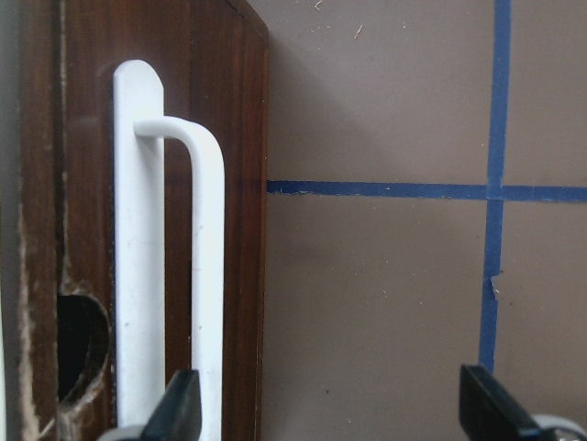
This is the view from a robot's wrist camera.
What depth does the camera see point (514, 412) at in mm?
113

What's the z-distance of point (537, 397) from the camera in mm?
276

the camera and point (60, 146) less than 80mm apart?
no

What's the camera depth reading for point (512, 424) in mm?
111

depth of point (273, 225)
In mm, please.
322

